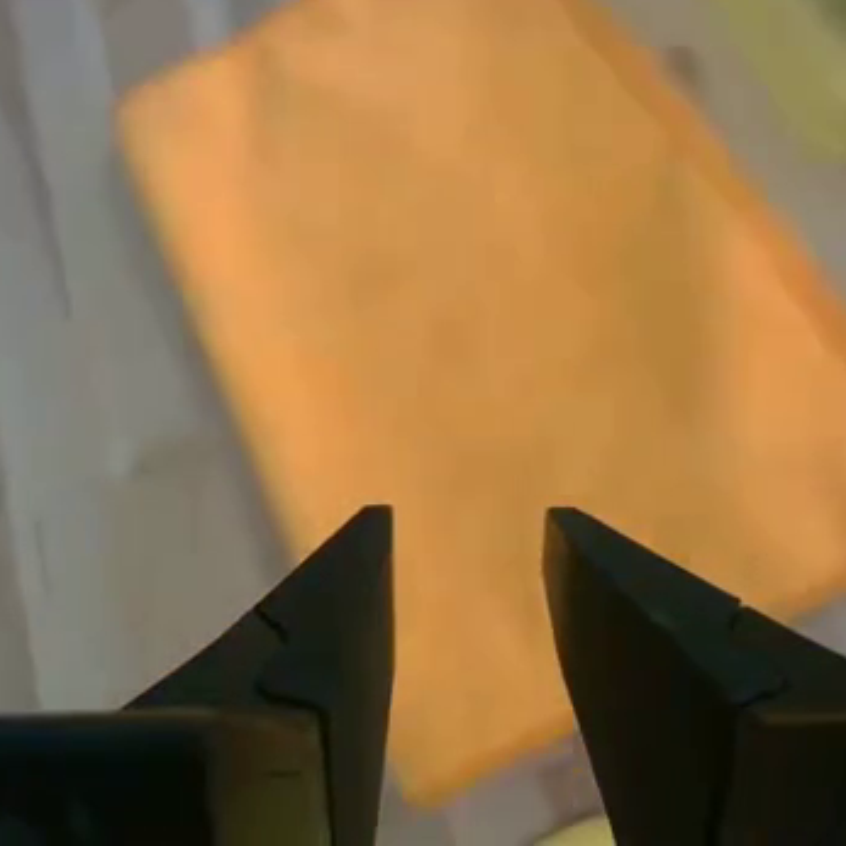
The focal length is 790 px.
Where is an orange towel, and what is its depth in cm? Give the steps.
Location: (522, 320)
Endpoints: (255, 455), (758, 196)
Size in pixels = sqrt((758 - 255)^2 + (455 - 196)^2) = 566 px
Physical size ≈ 19.5 cm
Depth = focal length * physical size / size in pixels = 790 * 19.5 / 566 = 27.2 cm
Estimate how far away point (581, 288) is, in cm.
27.1
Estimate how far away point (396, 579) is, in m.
0.26
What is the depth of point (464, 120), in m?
0.30
